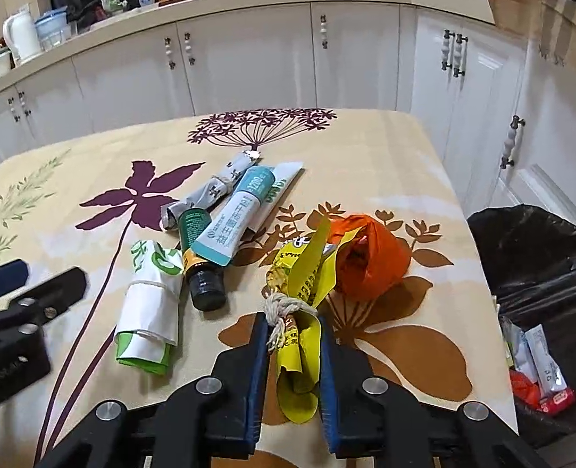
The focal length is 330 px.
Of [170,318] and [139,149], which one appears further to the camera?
[139,149]

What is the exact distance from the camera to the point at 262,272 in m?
0.198

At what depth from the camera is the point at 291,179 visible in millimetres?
259

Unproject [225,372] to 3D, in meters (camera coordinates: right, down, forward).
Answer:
(-0.018, 0.039, 0.086)

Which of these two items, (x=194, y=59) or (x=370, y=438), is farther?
(x=194, y=59)

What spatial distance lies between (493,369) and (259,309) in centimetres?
13.1

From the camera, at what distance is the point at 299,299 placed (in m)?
0.123

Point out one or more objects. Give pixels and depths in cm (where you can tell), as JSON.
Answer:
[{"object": "table", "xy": [372, 149], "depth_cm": 29.3}, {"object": "bin", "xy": [574, 325]}, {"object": "yellow wrapper", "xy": [300, 319], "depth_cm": 11.5}, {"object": "orange bag", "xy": [372, 256], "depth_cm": 14.3}]

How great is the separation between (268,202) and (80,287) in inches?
5.36

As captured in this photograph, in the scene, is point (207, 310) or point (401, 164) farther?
point (401, 164)

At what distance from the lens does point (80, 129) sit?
1.082 m

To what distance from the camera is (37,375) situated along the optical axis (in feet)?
0.272

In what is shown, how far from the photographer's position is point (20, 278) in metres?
0.158

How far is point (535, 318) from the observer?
0.307m

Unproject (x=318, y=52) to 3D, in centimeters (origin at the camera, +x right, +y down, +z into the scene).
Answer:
(9.9, -59.8, 96.2)

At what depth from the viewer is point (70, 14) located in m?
1.124

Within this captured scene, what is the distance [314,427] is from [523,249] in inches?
14.23

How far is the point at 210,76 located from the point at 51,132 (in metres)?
0.738
